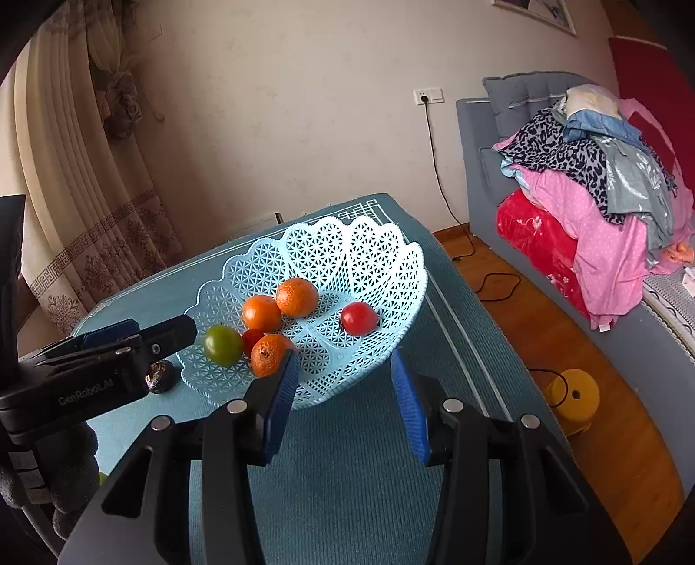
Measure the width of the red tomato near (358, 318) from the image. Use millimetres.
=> 29
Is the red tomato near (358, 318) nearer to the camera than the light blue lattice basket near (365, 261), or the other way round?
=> red tomato
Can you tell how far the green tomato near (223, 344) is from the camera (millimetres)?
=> 190
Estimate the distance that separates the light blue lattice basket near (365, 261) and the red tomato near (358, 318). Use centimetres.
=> 7.8
